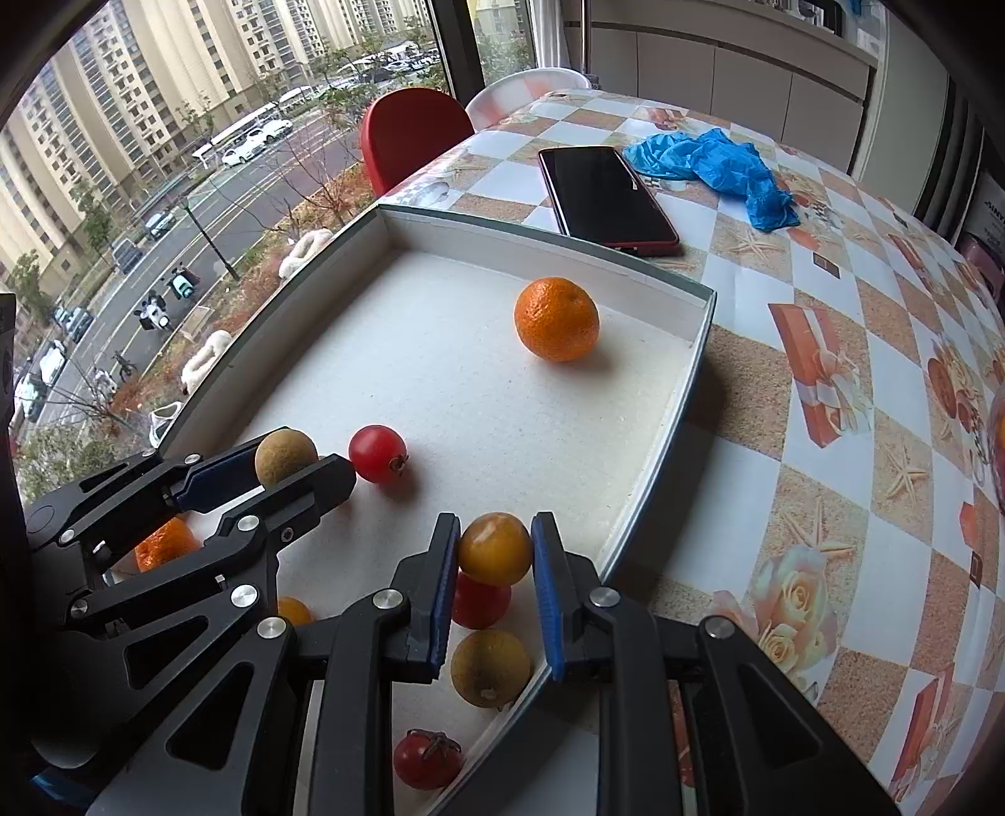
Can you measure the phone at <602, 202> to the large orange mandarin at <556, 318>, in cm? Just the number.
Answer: 14.5
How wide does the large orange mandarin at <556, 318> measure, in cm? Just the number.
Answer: 3.6
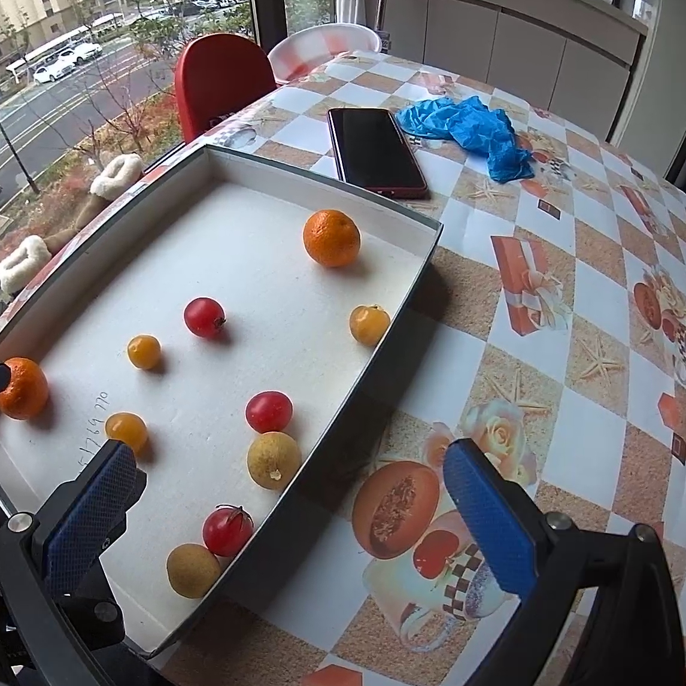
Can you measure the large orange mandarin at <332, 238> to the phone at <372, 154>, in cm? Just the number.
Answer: 14.8
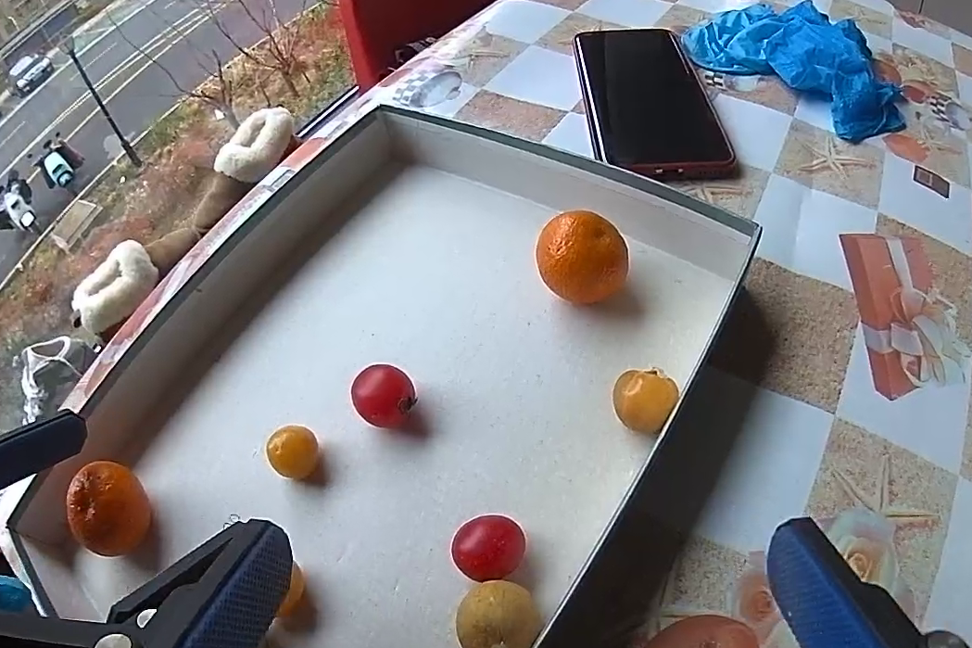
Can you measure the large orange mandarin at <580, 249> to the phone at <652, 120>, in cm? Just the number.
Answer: 13.2
